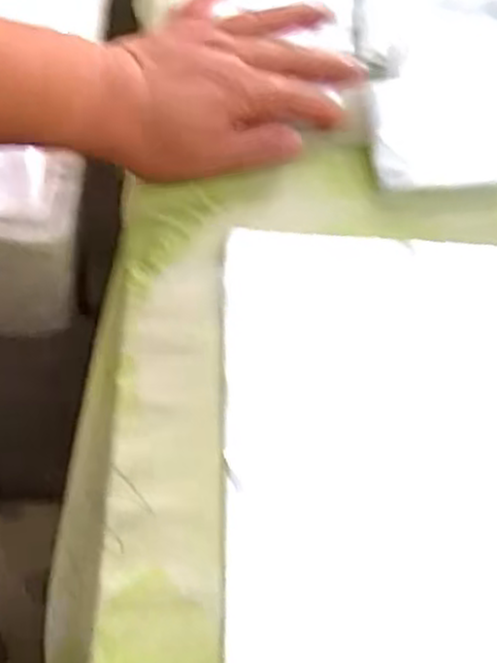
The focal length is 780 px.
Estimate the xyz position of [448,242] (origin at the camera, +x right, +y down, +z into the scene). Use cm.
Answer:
(11.0, -5.2, 44.8)

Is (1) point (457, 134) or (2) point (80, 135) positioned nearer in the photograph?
(2) point (80, 135)

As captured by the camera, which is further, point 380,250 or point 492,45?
point 492,45

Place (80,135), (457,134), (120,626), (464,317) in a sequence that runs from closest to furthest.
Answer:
1. (120,626)
2. (80,135)
3. (464,317)
4. (457,134)

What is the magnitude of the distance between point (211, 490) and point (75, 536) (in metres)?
0.093

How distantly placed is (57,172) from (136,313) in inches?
5.75

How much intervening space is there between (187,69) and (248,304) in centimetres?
13.3

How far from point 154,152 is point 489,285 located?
195 millimetres

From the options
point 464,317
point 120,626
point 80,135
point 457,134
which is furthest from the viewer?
point 457,134

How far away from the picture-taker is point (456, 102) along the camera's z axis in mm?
486

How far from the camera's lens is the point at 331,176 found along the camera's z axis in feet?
1.482

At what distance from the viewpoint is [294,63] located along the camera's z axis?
1.470 ft

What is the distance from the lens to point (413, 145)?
470mm

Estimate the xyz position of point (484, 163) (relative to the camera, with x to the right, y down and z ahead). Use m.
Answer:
(0.142, -0.104, 0.481)

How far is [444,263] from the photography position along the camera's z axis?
44.4cm

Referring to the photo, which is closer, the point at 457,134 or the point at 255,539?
the point at 255,539

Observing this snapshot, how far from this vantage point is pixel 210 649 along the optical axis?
0.348 m

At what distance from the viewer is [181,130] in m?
0.406

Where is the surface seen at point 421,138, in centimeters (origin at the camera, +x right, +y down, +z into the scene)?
(10.4, -11.8, 47.4)

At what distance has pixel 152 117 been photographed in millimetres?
396

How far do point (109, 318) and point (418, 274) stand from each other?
0.559 ft

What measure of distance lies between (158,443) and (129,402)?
23mm

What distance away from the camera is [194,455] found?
37.9 centimetres
